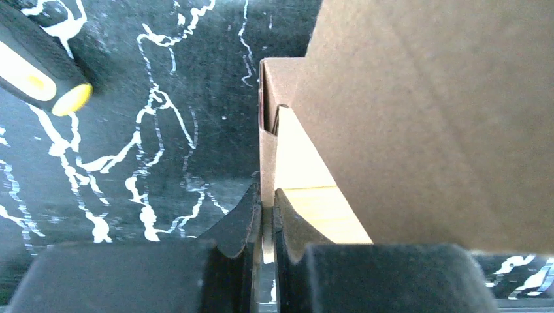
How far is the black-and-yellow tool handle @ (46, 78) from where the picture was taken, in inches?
Approximately 4.7 inches.
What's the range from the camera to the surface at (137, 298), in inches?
Its depth is about 1.2 inches.
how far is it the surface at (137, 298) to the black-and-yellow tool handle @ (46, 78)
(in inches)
That's roughly 5.1 inches.
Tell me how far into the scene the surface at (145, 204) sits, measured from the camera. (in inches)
Roughly 7.3 inches from the viewpoint.
